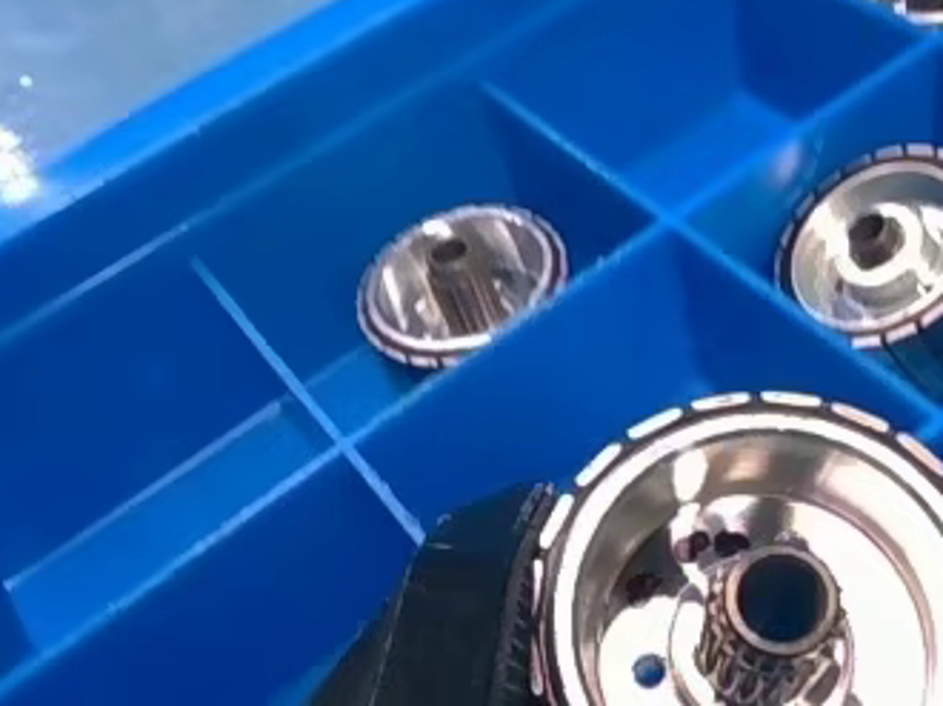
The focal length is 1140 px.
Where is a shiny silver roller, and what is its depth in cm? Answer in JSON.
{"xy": [475, 264], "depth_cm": 17.9}
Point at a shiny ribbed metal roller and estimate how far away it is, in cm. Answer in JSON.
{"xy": [781, 641], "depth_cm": 8.4}
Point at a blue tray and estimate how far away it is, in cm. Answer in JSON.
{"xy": [138, 498], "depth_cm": 18.2}
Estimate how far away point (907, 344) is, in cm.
15.9
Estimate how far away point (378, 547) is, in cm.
15.3
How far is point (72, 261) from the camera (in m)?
0.155
